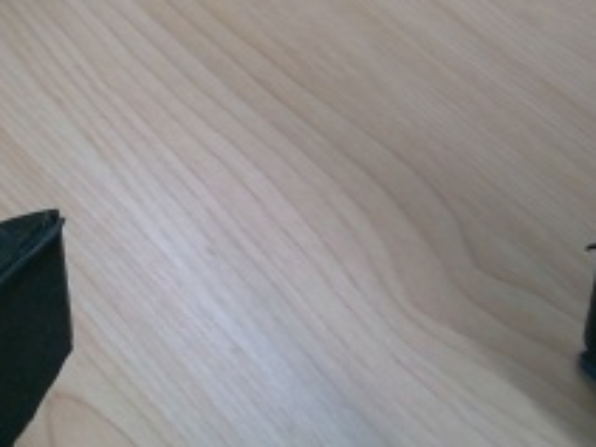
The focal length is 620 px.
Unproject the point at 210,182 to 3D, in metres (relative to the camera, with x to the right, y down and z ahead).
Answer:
(-0.029, -0.014, 0.203)

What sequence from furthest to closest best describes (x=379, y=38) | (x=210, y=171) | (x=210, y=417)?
(x=379, y=38)
(x=210, y=171)
(x=210, y=417)

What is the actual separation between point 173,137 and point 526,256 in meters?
0.123

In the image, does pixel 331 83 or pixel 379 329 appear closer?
pixel 379 329

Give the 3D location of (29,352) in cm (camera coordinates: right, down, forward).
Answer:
(-3.5, 1.7, 8.0)

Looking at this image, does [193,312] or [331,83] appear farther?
[331,83]

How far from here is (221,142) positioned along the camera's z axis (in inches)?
8.40

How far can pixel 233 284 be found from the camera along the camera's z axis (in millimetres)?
182

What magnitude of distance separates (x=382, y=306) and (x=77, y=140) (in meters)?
0.118

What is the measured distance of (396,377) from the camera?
0.555 ft

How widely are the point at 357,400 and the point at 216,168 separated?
0.291 ft

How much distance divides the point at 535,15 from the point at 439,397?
0.585ft

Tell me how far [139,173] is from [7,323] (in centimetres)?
13.5

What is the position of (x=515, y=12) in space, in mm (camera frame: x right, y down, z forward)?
(93, -91, 264)

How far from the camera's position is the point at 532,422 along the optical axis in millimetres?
164

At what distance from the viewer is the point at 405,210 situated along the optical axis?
0.201 meters

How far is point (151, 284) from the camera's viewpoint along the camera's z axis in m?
0.180

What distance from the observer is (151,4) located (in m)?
0.255

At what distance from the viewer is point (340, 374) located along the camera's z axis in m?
0.168

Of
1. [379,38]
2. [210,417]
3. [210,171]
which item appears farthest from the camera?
[379,38]

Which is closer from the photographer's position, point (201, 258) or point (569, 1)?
point (201, 258)

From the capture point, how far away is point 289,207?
7.84 inches

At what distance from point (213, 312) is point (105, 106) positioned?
0.093 m
